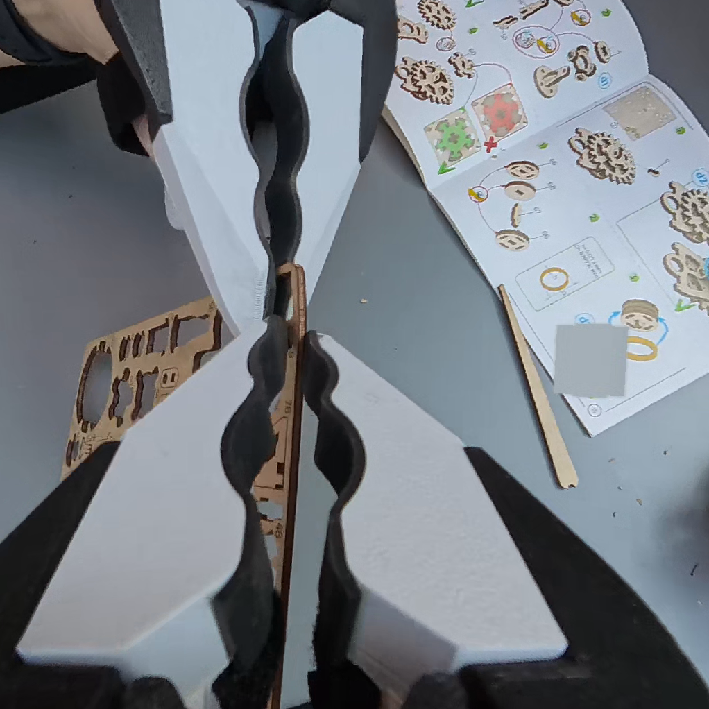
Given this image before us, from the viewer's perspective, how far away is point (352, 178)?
0.560 ft

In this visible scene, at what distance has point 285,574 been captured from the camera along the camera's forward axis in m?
0.137

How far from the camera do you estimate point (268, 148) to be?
0.617 ft

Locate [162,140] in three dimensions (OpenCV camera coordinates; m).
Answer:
(-0.049, -0.054, 0.141)

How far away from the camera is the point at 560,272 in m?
0.300

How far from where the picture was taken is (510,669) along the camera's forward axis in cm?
6.3

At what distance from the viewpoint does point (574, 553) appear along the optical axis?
78 mm

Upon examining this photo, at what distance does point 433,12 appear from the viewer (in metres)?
0.333

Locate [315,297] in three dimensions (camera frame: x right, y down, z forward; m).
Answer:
(-0.022, -0.029, 0.294)

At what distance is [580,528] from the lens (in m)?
0.266

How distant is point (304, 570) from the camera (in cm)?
25.7

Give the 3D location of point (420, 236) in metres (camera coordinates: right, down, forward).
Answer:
(0.033, -0.061, 0.305)

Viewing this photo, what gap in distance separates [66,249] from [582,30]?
304 mm
